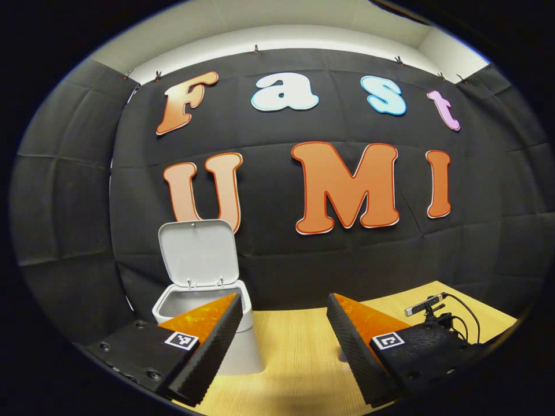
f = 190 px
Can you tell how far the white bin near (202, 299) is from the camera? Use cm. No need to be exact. 45 centimeters, roughly.
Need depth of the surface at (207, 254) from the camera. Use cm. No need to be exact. Looks like 46 centimeters.
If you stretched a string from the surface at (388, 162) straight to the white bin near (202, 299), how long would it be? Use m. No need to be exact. 0.78 meters
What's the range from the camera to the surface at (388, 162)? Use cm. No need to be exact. That's 55 centimeters.
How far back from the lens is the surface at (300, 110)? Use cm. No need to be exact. Approximately 57 centimeters.
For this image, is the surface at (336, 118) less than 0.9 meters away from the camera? Yes
